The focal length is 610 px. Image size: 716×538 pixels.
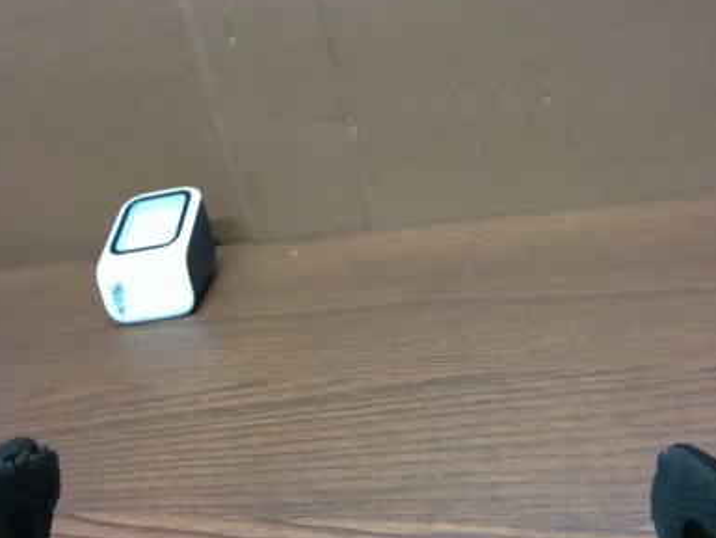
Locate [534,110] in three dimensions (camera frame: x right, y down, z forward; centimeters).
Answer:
(16.9, -15.1, 56.9)

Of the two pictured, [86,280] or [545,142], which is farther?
[86,280]

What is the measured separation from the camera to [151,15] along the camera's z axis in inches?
23.84

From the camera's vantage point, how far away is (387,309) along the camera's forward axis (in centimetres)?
50.6

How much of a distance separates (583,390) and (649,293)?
0.406 ft

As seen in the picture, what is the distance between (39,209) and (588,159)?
0.66 m

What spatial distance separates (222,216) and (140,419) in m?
0.32

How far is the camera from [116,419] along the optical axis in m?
0.45

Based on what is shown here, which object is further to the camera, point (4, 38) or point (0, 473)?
point (4, 38)

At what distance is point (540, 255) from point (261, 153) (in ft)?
1.03

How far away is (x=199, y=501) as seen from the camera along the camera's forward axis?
358 mm

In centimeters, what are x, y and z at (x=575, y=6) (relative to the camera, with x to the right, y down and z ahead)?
(19.1, -23.0, 51.6)

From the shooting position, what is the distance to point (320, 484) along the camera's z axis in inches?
13.79

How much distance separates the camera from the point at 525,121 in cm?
57.6

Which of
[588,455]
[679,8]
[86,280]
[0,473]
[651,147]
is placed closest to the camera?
[0,473]

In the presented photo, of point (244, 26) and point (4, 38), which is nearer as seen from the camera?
point (244, 26)

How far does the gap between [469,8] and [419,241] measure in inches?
8.83

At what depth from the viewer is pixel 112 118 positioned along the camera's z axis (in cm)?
67.7

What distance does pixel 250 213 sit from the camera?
2.287 feet

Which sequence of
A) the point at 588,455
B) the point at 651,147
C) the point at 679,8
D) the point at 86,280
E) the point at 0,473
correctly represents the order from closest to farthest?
1. the point at 0,473
2. the point at 588,455
3. the point at 679,8
4. the point at 651,147
5. the point at 86,280

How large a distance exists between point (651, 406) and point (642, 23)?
1.127ft

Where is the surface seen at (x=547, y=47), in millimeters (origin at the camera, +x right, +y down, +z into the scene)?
(172, -201, 538)

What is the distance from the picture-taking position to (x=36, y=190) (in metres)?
0.76
